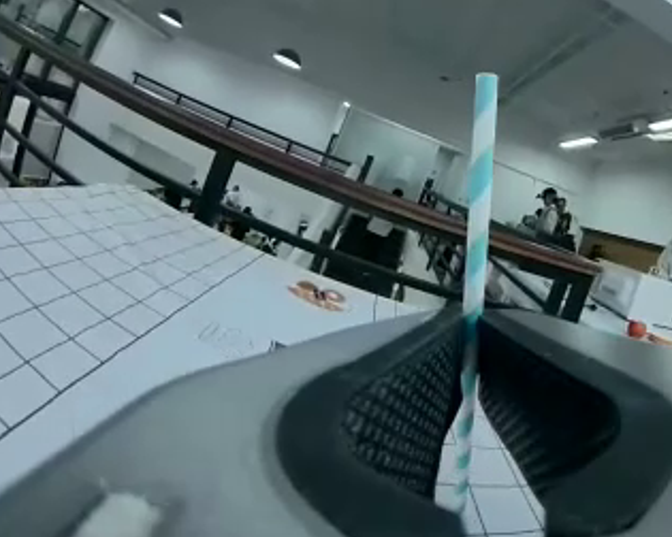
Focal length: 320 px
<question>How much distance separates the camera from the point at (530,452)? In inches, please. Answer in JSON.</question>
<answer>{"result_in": 3}</answer>
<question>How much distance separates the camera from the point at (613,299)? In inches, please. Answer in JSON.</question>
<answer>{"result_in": 52}</answer>
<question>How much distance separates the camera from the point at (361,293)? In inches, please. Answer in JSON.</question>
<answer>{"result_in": 33}</answer>
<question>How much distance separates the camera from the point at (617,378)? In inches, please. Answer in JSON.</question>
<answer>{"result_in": 2}</answer>
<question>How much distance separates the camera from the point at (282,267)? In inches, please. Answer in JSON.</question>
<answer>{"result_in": 33}</answer>
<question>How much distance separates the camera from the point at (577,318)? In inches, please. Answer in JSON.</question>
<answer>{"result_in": 38}</answer>
